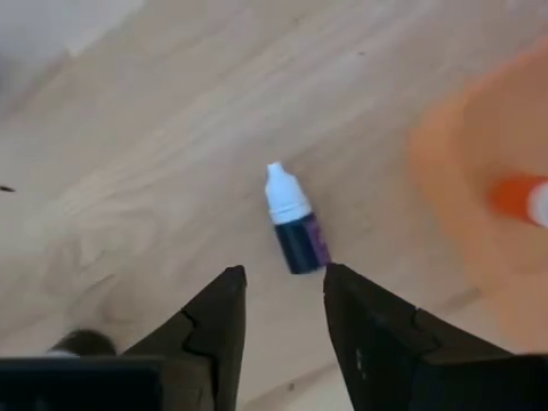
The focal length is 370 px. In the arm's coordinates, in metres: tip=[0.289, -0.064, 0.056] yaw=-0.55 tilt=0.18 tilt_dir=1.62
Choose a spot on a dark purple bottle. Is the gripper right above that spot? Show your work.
Dark purple bottle: at (296, 232)
Going straight down, the gripper lands at: (284, 229)
Gap right in the picture: about 0.006 m
Gap up in the picture: about -0.001 m
Picture right, in the arm's axes = (cos(yaw), sin(yaw)) = (cos(-0.55), sin(-0.55)) = (0.853, -0.523)
Picture up, in the arm's axes = (-sin(yaw), cos(yaw)) = (0.523, 0.853)
Move = gap right * picture right + gap up * picture up = 0.006 * (0.853, -0.523) + (-0.001) * (0.523, 0.853) = (0.005, -0.004) m
Target = tip + move = (0.289, -0.064) + (0.005, -0.004) = (0.294, -0.068) m
Length of the move = sqrt(0.005^2 + (-0.004)^2) = 0.006 m
Lined up (within 0.02 m)? 0.006 < 0.02, so yes
